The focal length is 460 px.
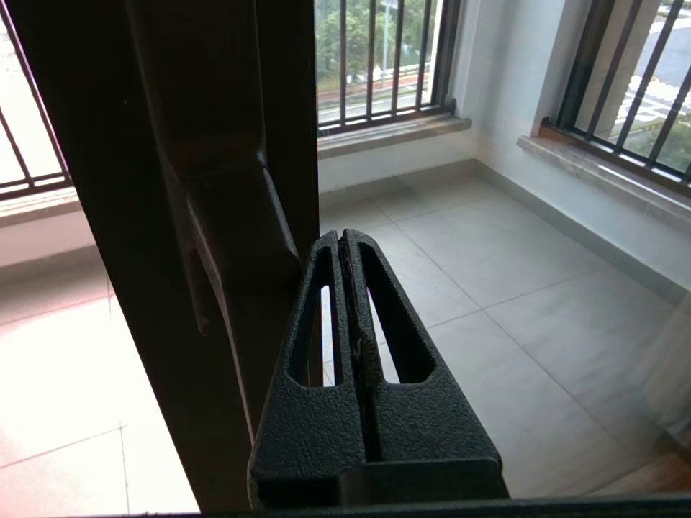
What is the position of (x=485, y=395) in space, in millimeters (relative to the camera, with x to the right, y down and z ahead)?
(376, 370, 1306)

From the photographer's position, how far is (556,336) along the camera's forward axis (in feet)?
4.839

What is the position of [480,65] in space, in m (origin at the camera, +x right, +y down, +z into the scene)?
(0.549, -0.796, 1.972)

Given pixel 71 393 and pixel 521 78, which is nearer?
pixel 71 393

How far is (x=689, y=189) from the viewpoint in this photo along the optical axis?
4.964 ft

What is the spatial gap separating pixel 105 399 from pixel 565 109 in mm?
1844

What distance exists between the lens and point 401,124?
204.8cm

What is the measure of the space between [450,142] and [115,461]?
1795mm

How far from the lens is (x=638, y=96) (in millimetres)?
1629

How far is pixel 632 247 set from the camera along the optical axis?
165.1 cm

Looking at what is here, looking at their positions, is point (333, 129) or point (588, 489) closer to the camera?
point (588, 489)

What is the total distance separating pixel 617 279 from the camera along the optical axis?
65.77 inches

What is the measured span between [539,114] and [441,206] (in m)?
0.493

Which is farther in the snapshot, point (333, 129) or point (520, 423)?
point (333, 129)

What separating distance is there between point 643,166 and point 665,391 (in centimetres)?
74.1

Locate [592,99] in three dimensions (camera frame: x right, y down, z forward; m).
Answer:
(0.883, -0.576, 1.762)

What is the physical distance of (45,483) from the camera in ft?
3.477

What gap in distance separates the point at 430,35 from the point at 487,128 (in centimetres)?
47.1

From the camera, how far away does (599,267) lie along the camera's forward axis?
5.608 ft

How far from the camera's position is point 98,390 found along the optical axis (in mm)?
1266

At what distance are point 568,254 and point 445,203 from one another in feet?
1.692
